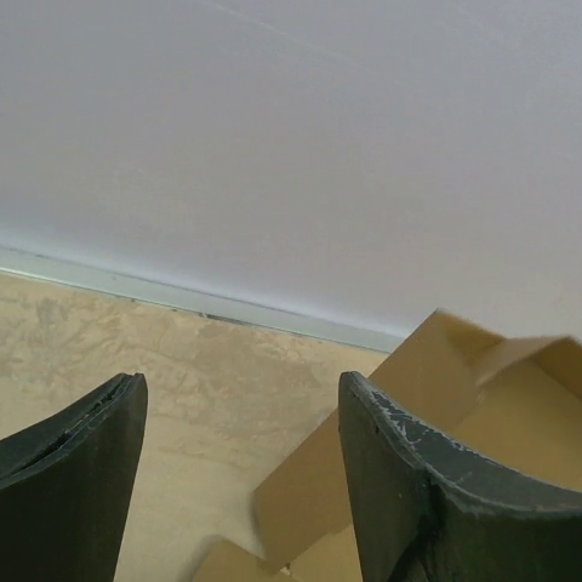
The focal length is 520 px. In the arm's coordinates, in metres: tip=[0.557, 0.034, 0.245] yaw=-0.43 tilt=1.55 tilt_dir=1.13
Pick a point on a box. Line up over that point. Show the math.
Box: at (525, 397)
Where the gripper would land: (99, 570)
Gap right in the picture: about 0.183 m
Gap up in the picture: about 0.065 m
Picture right, in the arm's axes = (cos(yaw), sin(yaw)) = (cos(-0.43), sin(-0.43)) = (0.909, -0.417)
Picture up, in the arm's axes = (-sin(yaw), cos(yaw)) = (0.417, 0.909)
Move = gap right * picture right + gap up * picture up = 0.183 * (0.909, -0.417) + 0.065 * (0.417, 0.909) = (0.193, -0.017) m
Goal = tip + move = (0.557, 0.034) + (0.193, -0.017) = (0.750, 0.017) m
Distance to move = sqrt(0.193^2 + (-0.017)^2) = 0.194 m
Lined up before moving (within 0.02 m)? 0.194 >= 0.02, so no
